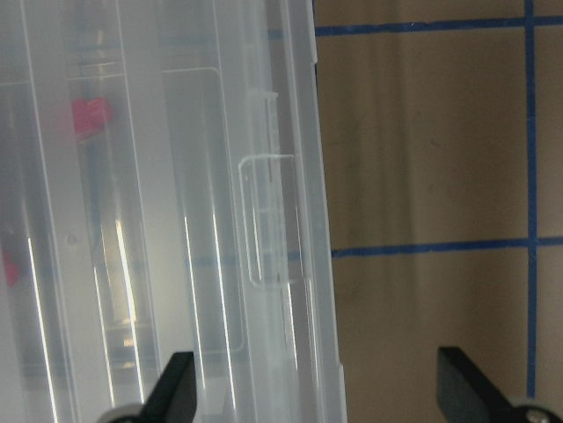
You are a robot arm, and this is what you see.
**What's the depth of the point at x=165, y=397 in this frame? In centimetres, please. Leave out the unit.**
11.5

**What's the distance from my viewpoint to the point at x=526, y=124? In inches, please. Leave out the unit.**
17.7

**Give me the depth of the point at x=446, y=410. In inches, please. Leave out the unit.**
5.4

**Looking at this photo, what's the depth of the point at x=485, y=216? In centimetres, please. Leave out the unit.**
45.9

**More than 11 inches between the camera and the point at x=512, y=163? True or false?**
True.

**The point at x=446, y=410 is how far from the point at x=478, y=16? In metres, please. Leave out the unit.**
0.439

